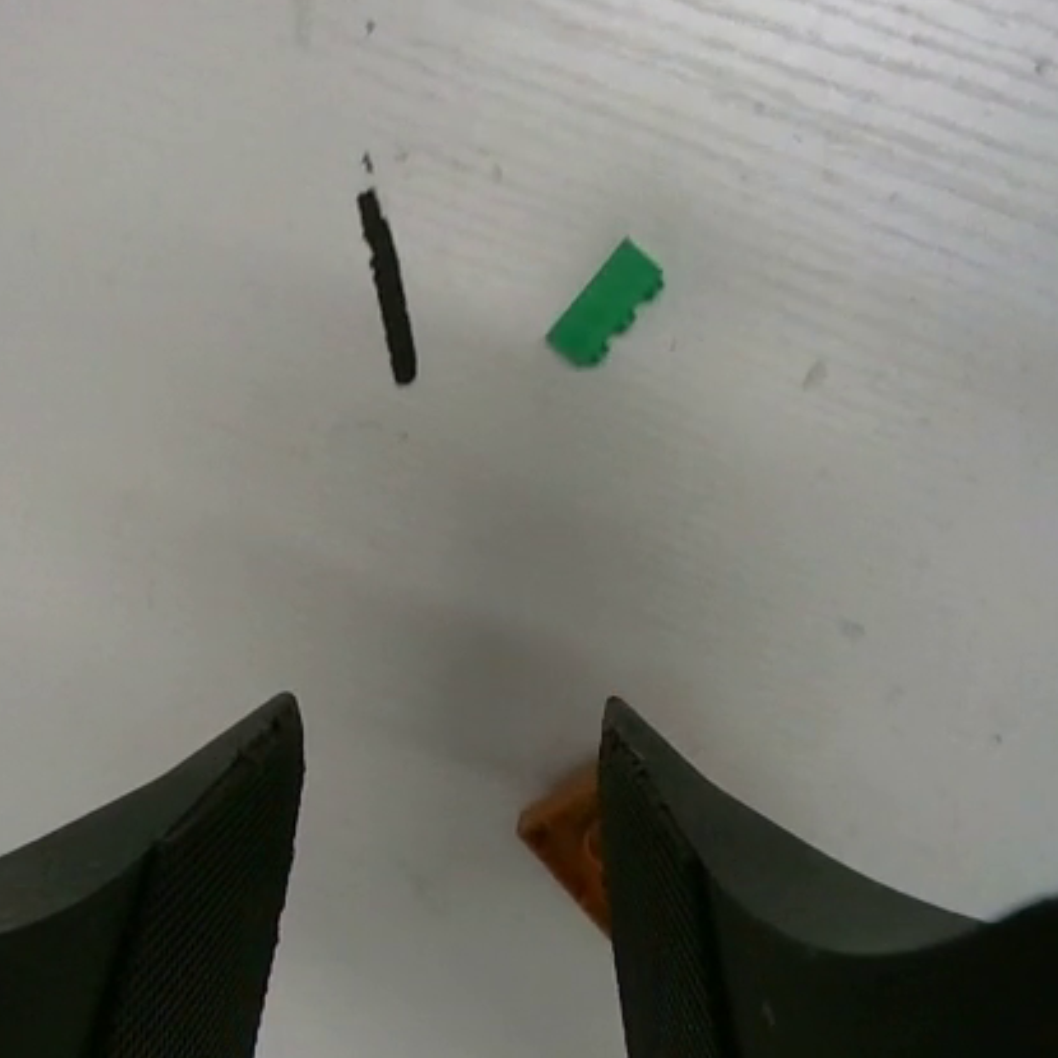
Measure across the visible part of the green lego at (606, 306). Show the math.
True size ~ 2.4 cm
Opposite edges: (565, 358), (647, 258)
Apparent size = sqrt((647 - 565)**2 + (358 - 258)**2) = 129 px
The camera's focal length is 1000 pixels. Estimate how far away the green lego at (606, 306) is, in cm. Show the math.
Distance = focal length * true size / apparent size = 1000 * 2.4 / 129 = 18.6 cm
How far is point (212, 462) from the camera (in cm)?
22.0
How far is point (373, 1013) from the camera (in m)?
0.27
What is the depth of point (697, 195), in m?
0.19
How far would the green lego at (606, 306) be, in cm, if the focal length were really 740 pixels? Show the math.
Distance = focal length * true size / apparent size = 740 * 2.4 / 129 = 13.8 cm
